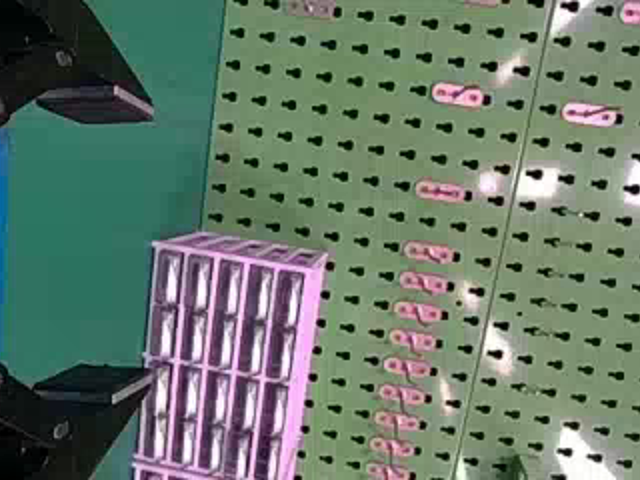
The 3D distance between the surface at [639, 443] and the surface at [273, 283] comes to 66.0 cm.
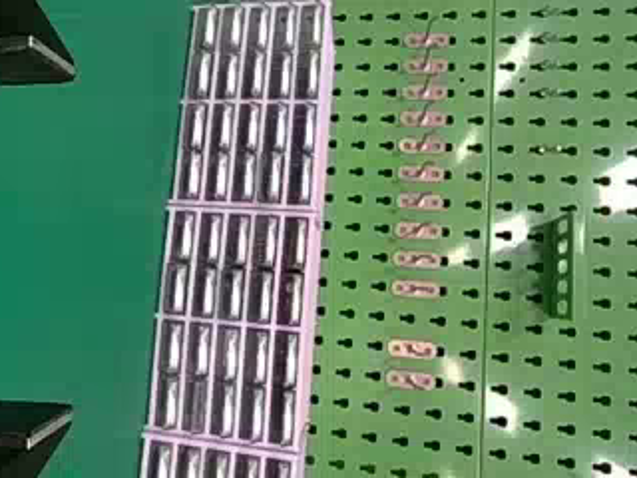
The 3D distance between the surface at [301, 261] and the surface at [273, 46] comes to 33.2 cm.
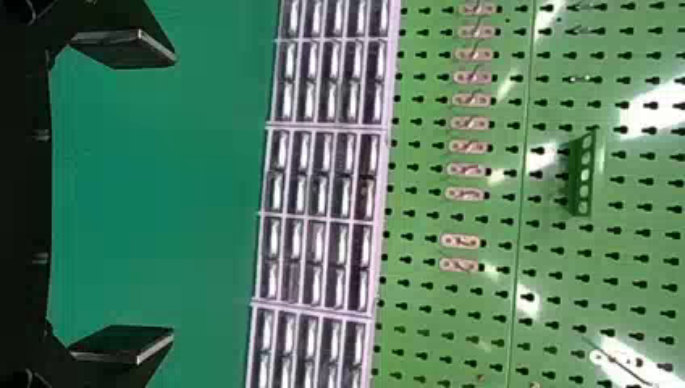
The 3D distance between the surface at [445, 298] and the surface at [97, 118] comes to 66.2 cm.
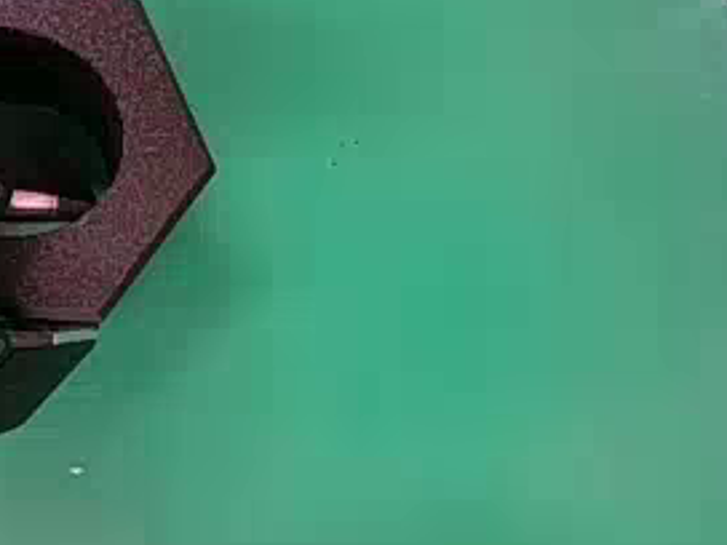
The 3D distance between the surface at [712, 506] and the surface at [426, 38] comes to 30.8 cm.
